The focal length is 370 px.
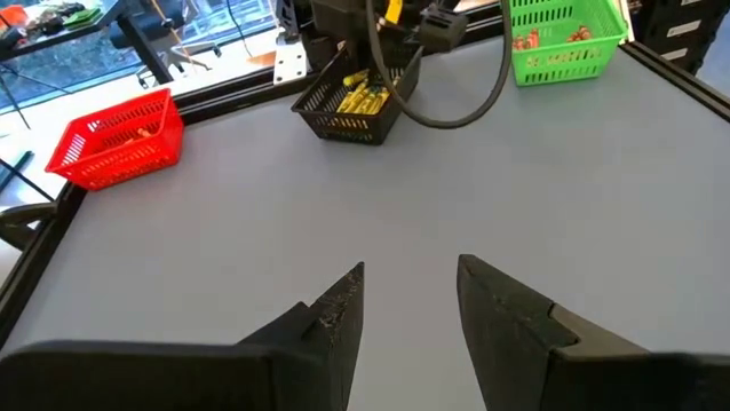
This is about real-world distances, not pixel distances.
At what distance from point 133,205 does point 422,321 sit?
0.387 metres

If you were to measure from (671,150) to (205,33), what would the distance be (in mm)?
3071

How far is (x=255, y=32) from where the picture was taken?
2789mm

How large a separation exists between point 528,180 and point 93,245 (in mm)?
478

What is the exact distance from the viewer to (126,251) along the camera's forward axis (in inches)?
15.94

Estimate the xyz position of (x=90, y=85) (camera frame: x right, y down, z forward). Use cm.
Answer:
(-222.5, -97.5, 300.4)

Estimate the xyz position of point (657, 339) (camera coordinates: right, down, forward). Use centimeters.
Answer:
(19.0, 8.7, 23.5)

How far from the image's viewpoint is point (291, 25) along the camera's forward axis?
1.637 feet

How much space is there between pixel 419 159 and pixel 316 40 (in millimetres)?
240

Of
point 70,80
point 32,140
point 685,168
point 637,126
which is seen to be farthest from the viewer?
point 70,80

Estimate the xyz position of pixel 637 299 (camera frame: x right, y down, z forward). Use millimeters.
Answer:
(190, 66, 253)

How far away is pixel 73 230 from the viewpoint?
1.478 feet

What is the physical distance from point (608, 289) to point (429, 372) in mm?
142

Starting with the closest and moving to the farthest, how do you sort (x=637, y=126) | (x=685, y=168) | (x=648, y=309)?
(x=648, y=309)
(x=685, y=168)
(x=637, y=126)

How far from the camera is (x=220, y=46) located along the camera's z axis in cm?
278.3

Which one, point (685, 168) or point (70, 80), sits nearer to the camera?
point (685, 168)

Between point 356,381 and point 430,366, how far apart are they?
0.053m

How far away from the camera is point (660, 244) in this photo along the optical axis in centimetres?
27.6

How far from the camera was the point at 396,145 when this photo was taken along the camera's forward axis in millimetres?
419

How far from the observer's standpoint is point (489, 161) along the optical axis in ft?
1.220

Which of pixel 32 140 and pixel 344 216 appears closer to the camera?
pixel 344 216

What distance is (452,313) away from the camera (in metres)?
0.277
